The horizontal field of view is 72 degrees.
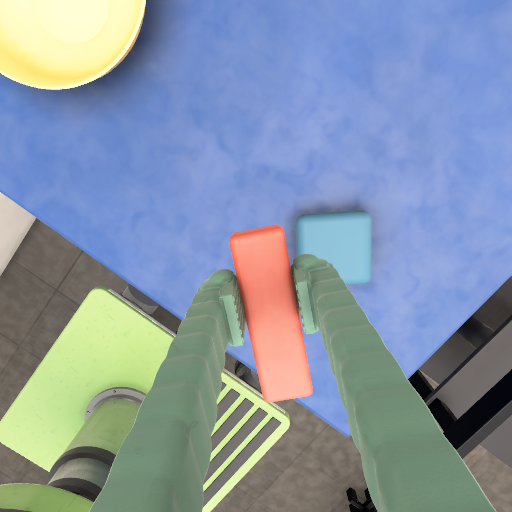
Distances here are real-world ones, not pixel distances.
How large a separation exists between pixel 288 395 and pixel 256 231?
0.12 m

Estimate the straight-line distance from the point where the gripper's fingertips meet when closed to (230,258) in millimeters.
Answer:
197

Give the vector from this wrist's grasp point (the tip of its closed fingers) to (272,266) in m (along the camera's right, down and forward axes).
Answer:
(0.002, -0.018, -0.014)

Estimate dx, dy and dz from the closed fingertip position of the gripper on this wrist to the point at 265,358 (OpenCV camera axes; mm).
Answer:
(-2, 43, 1)

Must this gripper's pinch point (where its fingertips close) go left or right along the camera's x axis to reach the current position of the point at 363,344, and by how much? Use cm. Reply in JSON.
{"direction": "right", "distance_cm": 2.9}

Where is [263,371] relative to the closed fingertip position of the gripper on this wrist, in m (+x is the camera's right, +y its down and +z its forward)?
(-0.003, 0.053, 0.003)

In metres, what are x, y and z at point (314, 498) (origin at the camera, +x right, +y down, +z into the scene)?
(0.258, 1.068, 1.544)

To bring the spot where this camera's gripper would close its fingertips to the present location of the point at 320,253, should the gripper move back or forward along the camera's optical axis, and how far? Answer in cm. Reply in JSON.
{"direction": "forward", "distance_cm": 16.2}

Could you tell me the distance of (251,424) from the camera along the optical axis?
861mm

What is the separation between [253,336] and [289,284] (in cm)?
4.2

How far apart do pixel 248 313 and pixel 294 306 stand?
1.18 inches

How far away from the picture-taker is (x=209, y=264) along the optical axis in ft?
1.40

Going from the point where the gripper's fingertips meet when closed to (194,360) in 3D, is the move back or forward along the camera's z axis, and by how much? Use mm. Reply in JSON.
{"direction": "back", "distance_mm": 98}

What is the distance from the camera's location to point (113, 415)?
0.78 metres

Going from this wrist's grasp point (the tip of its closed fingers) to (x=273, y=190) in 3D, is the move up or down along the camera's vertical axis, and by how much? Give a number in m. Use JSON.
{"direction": "up", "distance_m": 0.101}

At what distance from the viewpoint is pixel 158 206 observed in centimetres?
41.2

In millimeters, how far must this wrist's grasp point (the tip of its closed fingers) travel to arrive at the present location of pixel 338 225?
185

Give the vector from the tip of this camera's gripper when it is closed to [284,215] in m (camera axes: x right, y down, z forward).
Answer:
(0.025, -0.072, 0.178)

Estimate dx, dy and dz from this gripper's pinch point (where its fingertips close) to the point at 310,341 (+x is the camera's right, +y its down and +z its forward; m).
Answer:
(0.061, 0.084, 0.214)

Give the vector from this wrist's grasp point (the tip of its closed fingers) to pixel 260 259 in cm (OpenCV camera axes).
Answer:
(-0.5, -2.3, -1.5)
